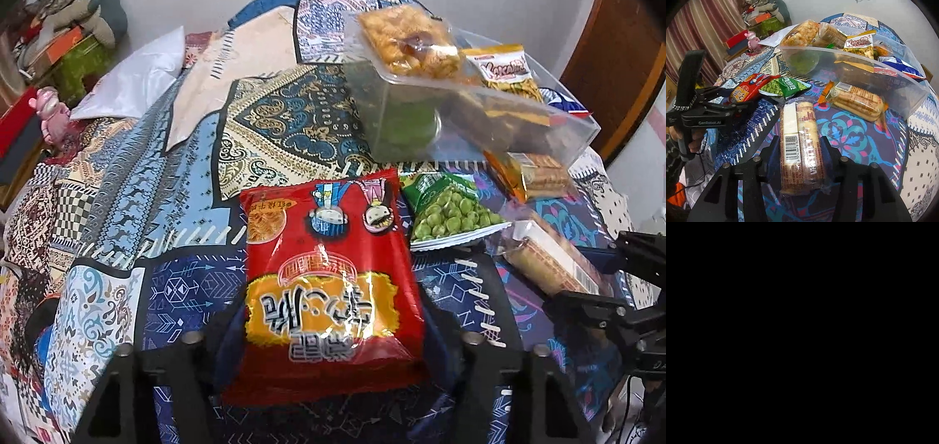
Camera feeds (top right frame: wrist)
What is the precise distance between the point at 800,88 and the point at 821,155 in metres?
0.109

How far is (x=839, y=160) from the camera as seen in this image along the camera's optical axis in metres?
0.073

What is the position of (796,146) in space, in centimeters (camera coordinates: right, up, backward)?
(-0.2, -3.2, -9.9)

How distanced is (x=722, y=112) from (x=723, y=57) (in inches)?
68.46

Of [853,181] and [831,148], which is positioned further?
[831,148]

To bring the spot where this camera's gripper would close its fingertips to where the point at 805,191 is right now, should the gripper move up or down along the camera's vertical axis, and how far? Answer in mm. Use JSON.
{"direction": "down", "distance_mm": 35}

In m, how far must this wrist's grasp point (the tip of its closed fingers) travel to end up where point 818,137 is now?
0.033

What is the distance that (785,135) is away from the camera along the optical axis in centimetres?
10.7

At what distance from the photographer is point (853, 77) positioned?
0.437 feet

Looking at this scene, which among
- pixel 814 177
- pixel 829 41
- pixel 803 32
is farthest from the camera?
pixel 829 41

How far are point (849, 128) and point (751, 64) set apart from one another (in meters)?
0.401

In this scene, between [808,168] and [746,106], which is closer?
[808,168]

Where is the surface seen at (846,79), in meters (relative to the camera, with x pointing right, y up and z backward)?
(0.071, 0.052, -0.143)

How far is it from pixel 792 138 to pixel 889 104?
0.153 metres

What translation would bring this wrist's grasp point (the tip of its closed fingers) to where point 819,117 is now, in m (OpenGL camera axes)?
(0.026, 0.031, -0.010)

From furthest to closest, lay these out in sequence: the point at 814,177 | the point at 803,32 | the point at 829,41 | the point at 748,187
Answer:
the point at 829,41, the point at 803,32, the point at 814,177, the point at 748,187

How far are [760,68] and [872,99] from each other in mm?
291

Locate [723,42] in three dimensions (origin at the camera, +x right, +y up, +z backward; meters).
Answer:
(-1.162, 1.072, -1.012)

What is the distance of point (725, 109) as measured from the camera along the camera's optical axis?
0.119 m

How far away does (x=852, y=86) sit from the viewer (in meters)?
0.135

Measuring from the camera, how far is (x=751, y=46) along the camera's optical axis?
0.799m

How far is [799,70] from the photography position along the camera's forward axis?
0.621 ft

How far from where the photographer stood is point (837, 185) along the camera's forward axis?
0.087m

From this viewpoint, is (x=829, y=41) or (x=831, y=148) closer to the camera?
(x=831, y=148)

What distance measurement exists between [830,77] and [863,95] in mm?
63

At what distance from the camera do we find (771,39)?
78.6cm

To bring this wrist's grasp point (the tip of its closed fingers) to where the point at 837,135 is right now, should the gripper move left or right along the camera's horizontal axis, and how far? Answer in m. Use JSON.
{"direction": "right", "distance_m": 0.045}
